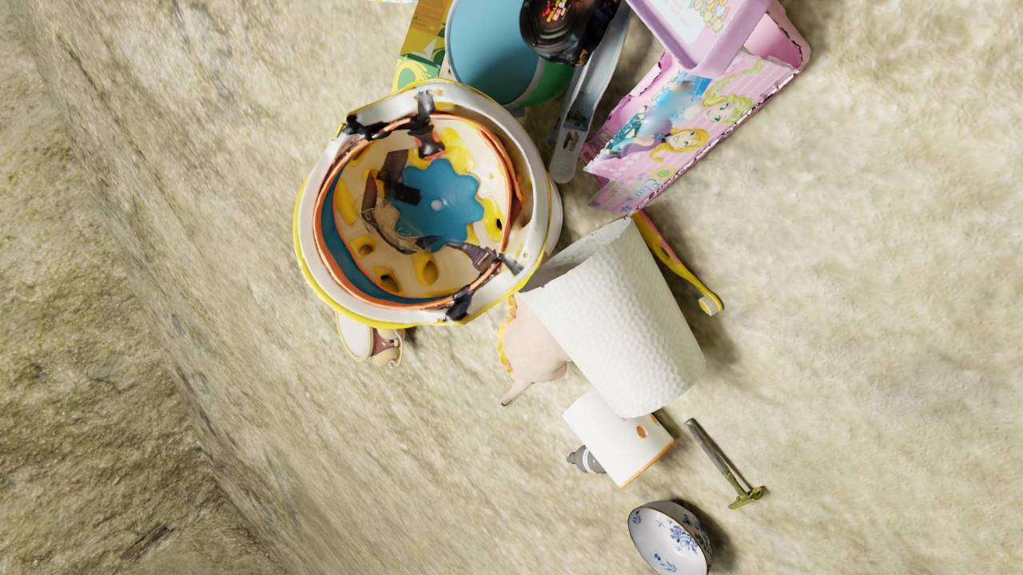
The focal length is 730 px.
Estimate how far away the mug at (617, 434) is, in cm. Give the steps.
Endpoints: (580, 396), (650, 466)
Physical size ≈ 11.3 cm
Apparent size = sqrt((650 - 580)^2 + (466 - 396)^2) = 99 px
Depth = focal length * physical size / apparent size = 730 * 11.3 / 99 = 83.3 cm
